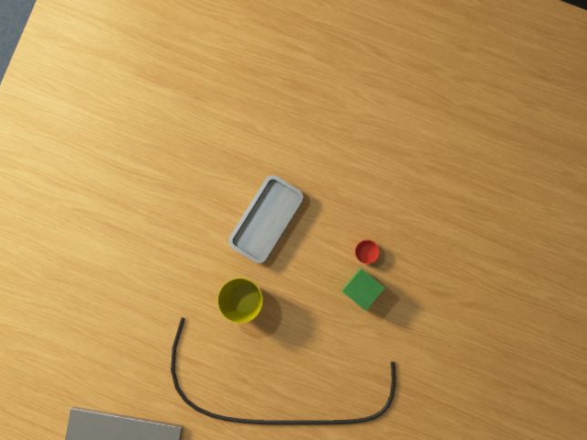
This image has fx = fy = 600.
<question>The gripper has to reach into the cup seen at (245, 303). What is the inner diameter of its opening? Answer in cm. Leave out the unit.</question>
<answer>6.2</answer>
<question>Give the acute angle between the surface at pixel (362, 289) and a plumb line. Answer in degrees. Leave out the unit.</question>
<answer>90</answer>
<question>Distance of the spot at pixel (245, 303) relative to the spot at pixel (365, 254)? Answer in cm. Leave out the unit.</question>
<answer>19.6</answer>
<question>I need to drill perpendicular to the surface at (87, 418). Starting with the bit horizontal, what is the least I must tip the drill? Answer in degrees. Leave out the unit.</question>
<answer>90</answer>
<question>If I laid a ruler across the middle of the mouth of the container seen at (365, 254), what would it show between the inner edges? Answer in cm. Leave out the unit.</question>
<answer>3.4</answer>
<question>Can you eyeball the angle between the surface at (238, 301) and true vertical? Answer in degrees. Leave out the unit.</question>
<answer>90</answer>
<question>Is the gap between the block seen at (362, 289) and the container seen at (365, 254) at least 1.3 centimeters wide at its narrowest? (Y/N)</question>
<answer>N</answer>
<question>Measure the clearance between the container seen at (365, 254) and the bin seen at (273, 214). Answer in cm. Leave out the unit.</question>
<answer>10.4</answer>
